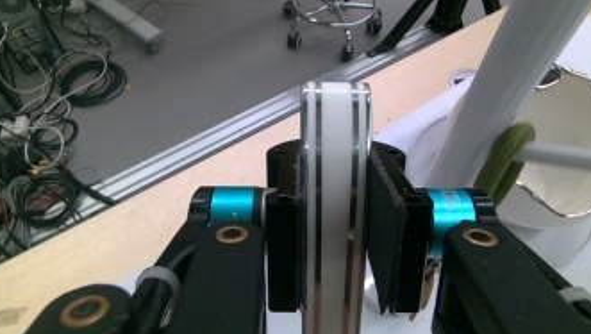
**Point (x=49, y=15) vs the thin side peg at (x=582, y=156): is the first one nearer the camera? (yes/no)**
No

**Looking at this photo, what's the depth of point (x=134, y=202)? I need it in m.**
Point (x=134, y=202) sits about 0.379 m away.

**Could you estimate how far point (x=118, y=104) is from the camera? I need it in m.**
It's about 1.301 m away.

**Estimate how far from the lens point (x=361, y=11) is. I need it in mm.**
Point (x=361, y=11) sits about 1565 mm away.

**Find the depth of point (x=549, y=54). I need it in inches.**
About 4.7 in.

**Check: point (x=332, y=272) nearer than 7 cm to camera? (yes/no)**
No

